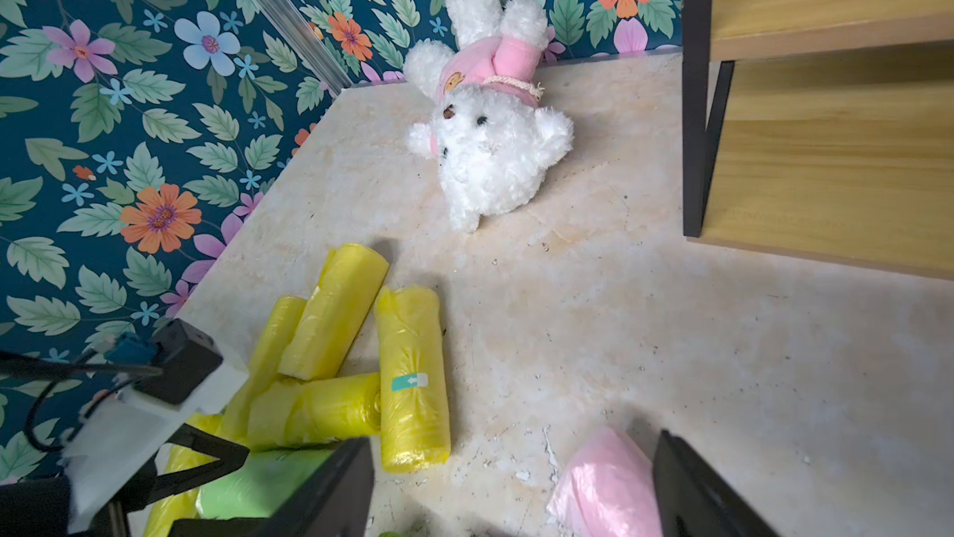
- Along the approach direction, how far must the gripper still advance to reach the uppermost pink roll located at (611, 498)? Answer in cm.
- 6.7 cm more.
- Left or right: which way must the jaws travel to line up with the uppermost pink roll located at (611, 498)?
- Easy: right.
